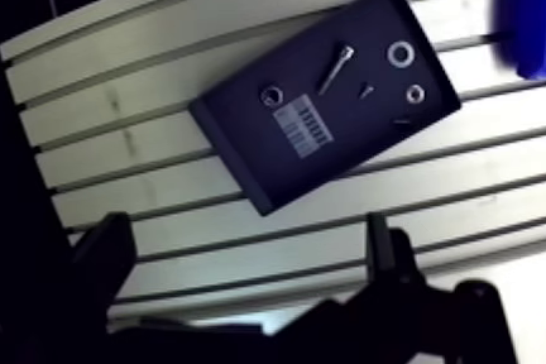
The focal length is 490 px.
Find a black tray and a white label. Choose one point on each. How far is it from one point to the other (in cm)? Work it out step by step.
Black tray: at (343, 128), depth: about 44.2 cm
White label: at (307, 134), depth: about 44.4 cm
Offset in the image plane: about 3.3 cm
Depth offset = 44.4 - 44.2 = 0.2 cm
Total distance = sqrt(offset in the image plane^2 + depth offset^2) = sqrt(3.3^2 + 0.2^2) = 3.3 cm
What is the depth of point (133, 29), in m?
0.416
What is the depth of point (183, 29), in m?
0.417
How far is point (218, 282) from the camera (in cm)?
50.8
